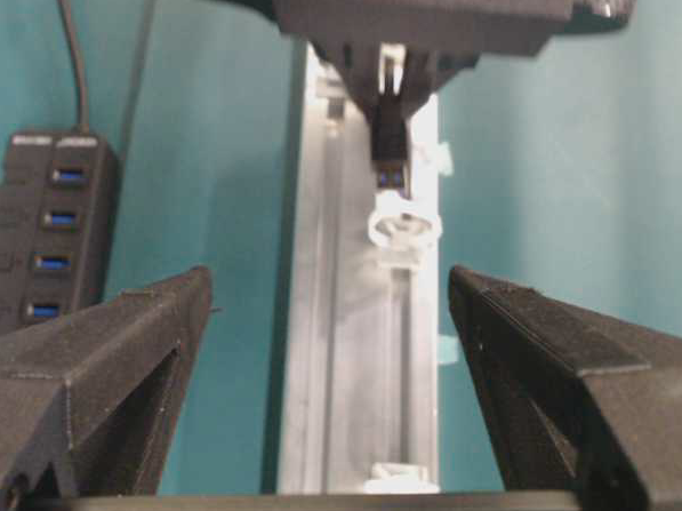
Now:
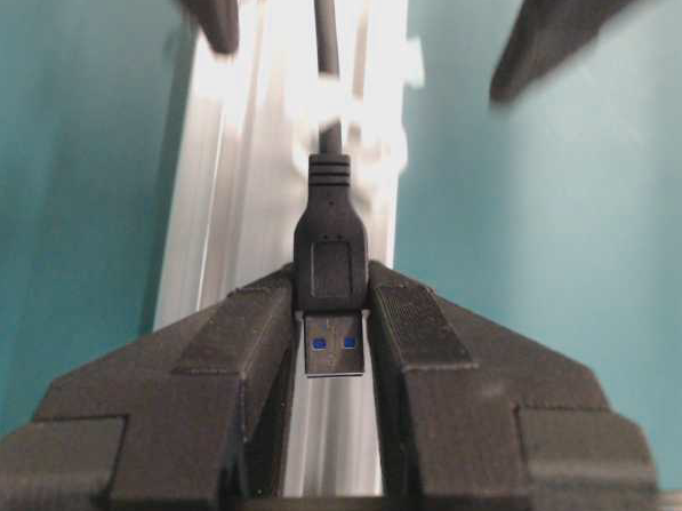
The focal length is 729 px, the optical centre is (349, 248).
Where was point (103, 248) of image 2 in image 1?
[243, 299]
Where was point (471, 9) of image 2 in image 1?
[483, 117]
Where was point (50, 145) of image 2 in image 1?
[203, 232]
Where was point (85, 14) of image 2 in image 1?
[218, 141]
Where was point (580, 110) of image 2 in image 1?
[565, 184]
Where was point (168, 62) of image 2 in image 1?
[276, 170]
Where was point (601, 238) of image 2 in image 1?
[584, 273]
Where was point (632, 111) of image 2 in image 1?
[603, 182]
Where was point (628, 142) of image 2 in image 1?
[601, 204]
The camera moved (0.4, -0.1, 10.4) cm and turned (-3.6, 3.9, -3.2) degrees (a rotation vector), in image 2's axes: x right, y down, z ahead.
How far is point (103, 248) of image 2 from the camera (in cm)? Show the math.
Match in image 1: (243, 299)
Lens distortion: small
With the camera's turn undone = (243, 299) rotated by (3.6, -3.9, 3.2) degrees = (191, 246)
Shift in x = 191 − 103 = 88 px
Pixels from centre = 191 − 349 = -158 px
Depth = (focal length × move right − pixels from centre × move ahead) ÷ shift = (729 × 0.4 − (-158) × 10.4) ÷ 88 = (291.6 − (-1643.2)) ÷ 88 = 1934.8 ÷ 88 = 22.0 cm
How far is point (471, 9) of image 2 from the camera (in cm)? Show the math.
Match in image 1: (483, 117)
Lens distortion: small
With the camera's turn undone = (483, 117) rotated by (3.6, -3.9, 3.2) degrees = (442, 77)
Shift in y = 77 − 9 = 68 px
Pixels from centre = 77 − 248 = -171 px
Depth = (focal length × move down − pixels from centre × move ahead) ÷ shift = (729 × (-0.1) − (-171) × 10.4) ÷ 68 = (-72.9 − (-1778.4)) ÷ 68 = 1705.5 ÷ 68 = 25.1 cm
